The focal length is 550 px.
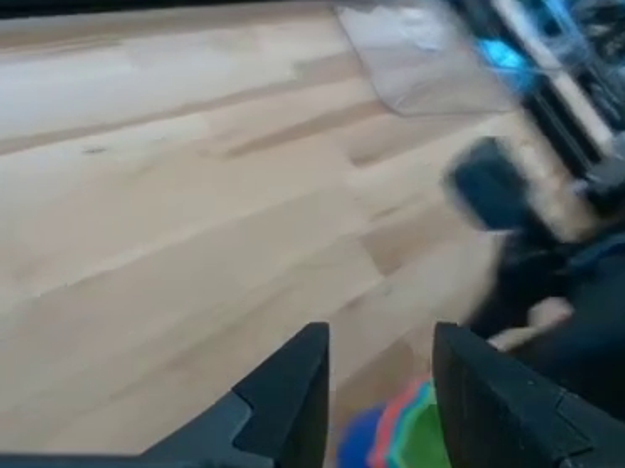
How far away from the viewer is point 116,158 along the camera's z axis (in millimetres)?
360

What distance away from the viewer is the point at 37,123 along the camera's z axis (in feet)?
1.13

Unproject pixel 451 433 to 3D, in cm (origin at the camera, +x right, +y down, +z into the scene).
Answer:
(2.4, 3.5, 9.2)

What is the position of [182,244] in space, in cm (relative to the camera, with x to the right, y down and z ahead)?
(-8.3, 0.7, 35.5)

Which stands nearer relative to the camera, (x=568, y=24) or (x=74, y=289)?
(x=74, y=289)

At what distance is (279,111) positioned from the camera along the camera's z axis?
1.500 feet

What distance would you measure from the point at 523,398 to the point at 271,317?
0.30 meters

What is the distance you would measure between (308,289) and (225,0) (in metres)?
0.27

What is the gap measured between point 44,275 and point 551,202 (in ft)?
1.73

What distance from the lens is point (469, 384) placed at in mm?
83

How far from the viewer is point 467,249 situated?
49.9cm

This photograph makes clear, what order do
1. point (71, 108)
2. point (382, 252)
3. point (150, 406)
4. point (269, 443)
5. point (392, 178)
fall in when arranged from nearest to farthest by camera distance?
point (269, 443)
point (150, 406)
point (71, 108)
point (382, 252)
point (392, 178)

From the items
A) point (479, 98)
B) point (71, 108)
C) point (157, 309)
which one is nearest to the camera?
point (157, 309)

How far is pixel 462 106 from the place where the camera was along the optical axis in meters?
0.61

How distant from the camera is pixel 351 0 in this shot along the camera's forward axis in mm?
576

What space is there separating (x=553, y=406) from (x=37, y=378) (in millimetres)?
276

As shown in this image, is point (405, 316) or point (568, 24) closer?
point (405, 316)

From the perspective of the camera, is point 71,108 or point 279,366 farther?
point 71,108

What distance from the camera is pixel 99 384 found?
0.29m

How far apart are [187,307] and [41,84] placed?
0.17 metres

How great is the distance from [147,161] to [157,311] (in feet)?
0.35

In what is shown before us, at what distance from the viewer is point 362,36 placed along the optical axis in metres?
0.56

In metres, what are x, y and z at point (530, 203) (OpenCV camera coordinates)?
(0.095, -0.013, 0.233)
